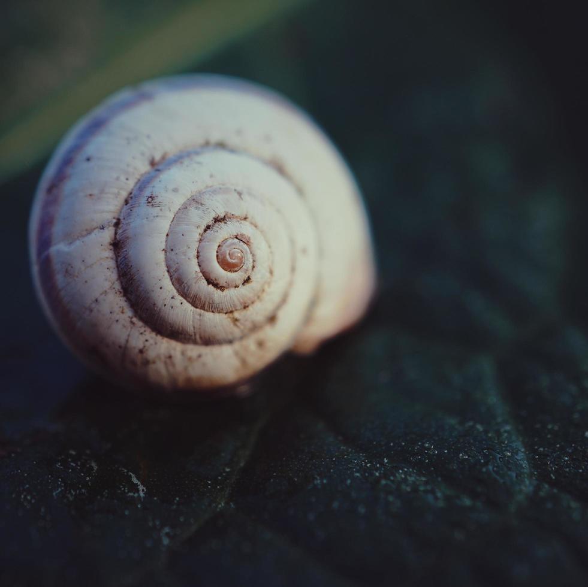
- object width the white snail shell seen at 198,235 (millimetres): 15
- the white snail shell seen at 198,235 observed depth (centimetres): 3.5
